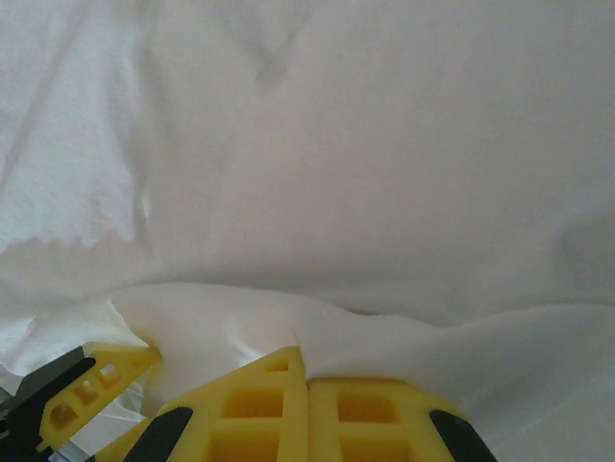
depth reading for the spot at <101, 402> - 0.177 m
the spot at <564, 139> depth value - 0.102 m
farther item, the spot at <334, 374> vs the spot at <266, 48> - The spot at <266, 48>
distance from camera to the spot at <613, 332> - 0.103 m
the spot at <83, 44> distance from viewpoint - 0.177 m
depth reading for the spot at <174, 197> - 0.179 m
measured distance the spot at <101, 402> to the spot at <564, 139> - 0.212 m
